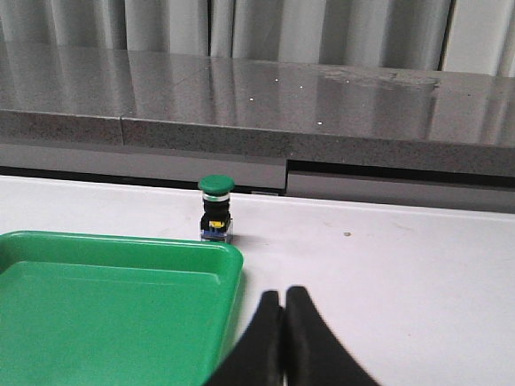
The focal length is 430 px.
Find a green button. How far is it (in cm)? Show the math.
Position in the image: (214, 184)
Edge pixels: (198, 185), (234, 185)
Apparent size = 234 - 198 = 36 px
Physical size ≈ 3.7 cm
Depth = focal length × physical size / apparent size = 430 × 3.7 / 36 = 44.2 cm
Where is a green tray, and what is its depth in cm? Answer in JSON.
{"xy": [117, 323], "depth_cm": 37.4}
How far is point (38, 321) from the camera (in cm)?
37.3
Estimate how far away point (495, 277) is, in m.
0.458
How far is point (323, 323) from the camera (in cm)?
9.4
